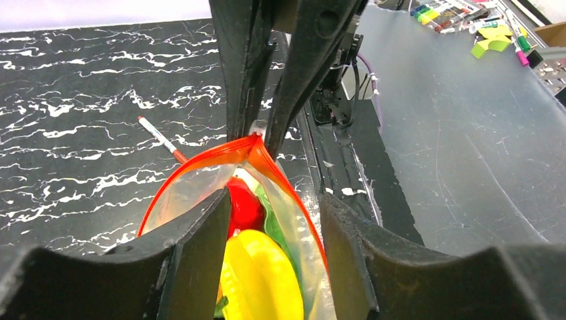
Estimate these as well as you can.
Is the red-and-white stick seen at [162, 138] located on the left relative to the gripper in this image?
Yes
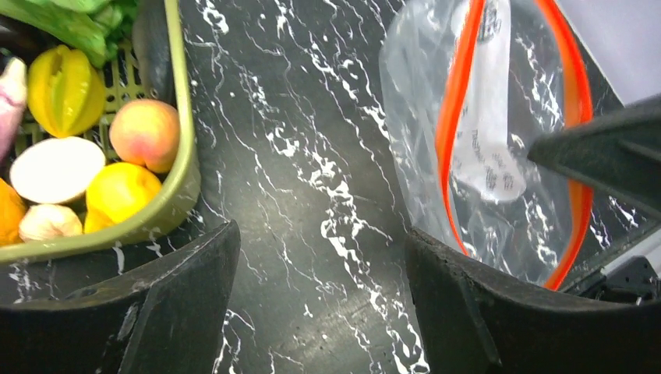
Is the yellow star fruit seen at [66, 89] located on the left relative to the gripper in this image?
Yes
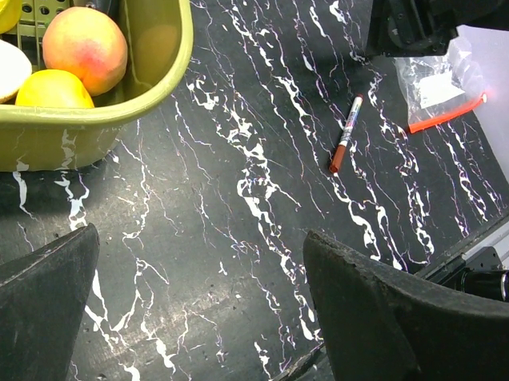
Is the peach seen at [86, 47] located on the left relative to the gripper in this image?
Yes
